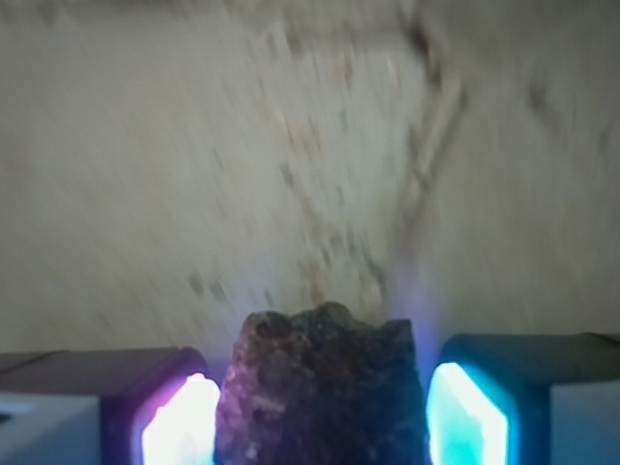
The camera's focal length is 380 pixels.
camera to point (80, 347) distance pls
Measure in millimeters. roughly 71 mm
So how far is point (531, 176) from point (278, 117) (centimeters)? roughly 4.8 cm
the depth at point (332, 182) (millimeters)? roughly 71 mm
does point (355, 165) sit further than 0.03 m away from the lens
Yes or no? yes
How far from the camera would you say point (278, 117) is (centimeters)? roughly 7.3 cm
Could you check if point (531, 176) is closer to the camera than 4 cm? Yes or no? no
